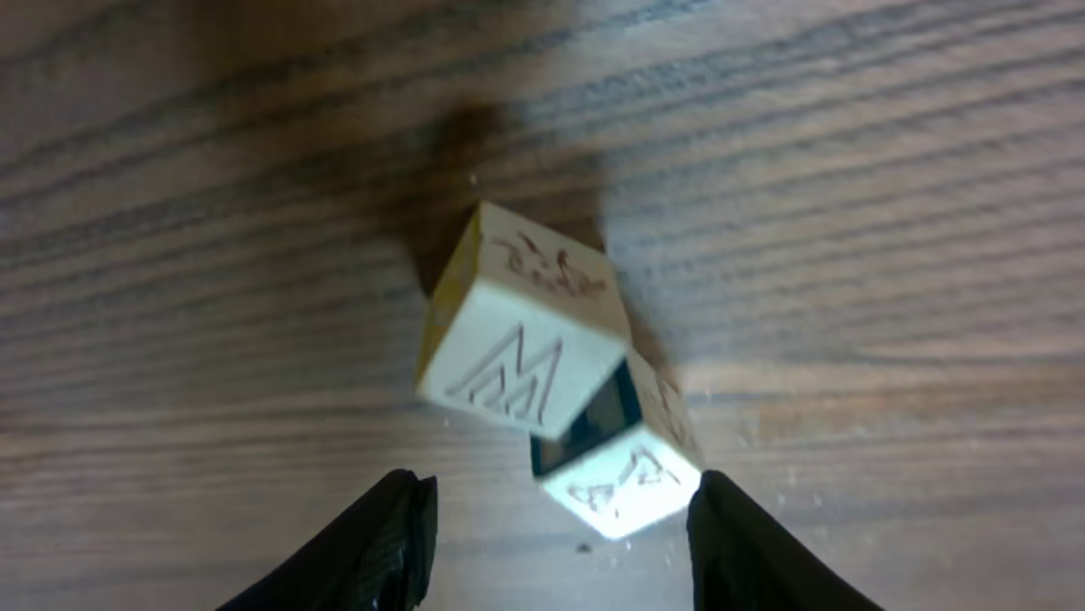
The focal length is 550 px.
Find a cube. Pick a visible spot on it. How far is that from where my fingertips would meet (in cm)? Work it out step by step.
Where the fingertips would meet: pixel (539, 502), depth ~ 9.5 cm
Cube: pixel (526, 336), depth ~ 9.5 cm
Ahead = object depth - fingertip depth = 9.5 - 9.5 = 0.0 cm
Right of the fingertips ~ -0.2 cm
Down from the fingertips ~ -2.9 cm
Total distance = sqrt(ahead**2 + right**2 + down**2) = sqrt(0.0**2 + (-0.2)**2 + (-2.9)**2) = 2.9 cm
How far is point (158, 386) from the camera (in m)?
0.137
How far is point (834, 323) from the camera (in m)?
0.137
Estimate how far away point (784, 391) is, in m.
0.151
